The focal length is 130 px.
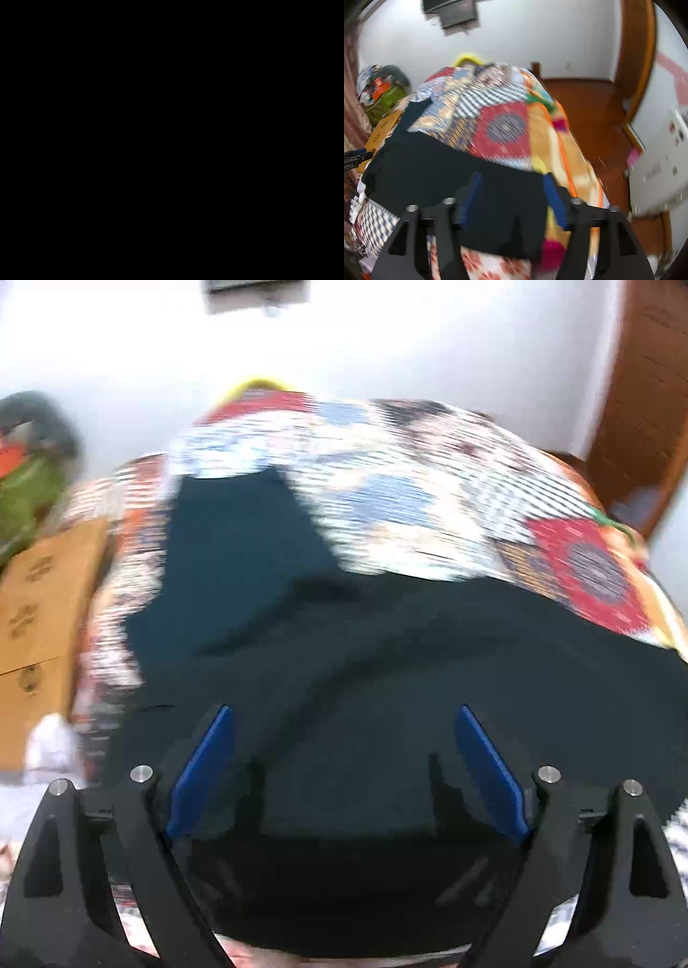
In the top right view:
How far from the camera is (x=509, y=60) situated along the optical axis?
1.321m

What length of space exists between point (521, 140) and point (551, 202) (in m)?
0.265

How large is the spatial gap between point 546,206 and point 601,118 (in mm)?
1259

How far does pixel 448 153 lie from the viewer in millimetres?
292

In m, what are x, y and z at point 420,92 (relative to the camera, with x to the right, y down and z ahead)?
(-0.574, -0.313, 0.643)

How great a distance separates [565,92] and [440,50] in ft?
5.064

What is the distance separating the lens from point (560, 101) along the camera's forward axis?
129.7cm

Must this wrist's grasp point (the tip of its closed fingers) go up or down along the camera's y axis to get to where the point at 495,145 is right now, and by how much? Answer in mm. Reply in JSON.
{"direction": "up", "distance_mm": 31}

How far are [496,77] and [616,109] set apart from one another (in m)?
1.432

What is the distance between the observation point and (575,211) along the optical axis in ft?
0.221

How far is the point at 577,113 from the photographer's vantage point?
3.840 ft

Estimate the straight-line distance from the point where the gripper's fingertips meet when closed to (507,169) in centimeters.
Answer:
15.7

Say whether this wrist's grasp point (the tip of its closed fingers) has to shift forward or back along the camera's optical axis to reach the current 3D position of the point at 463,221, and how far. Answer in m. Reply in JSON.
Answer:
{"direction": "back", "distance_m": 0.067}

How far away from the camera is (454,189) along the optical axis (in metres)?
0.231

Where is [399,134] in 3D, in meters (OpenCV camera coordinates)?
(-0.381, -0.028, 0.331)

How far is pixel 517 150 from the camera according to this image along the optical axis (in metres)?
0.333

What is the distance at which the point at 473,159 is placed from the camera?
0.964ft

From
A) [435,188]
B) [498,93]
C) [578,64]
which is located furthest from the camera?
[578,64]

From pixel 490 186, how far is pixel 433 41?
1619 millimetres

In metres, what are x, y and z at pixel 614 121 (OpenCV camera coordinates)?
(1.055, -0.224, 1.051)

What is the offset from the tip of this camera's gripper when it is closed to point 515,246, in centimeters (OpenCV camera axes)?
(0.4, 13.6, 4.4)

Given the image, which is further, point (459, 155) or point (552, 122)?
point (552, 122)

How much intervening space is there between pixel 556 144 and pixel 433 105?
48.1 centimetres

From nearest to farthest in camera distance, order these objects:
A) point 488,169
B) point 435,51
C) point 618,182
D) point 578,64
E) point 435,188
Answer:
point 435,188, point 488,169, point 618,182, point 435,51, point 578,64

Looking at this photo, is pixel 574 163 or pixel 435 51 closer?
pixel 574 163

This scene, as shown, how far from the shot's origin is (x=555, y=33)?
1064mm

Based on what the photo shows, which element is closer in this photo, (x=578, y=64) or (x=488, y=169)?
(x=488, y=169)
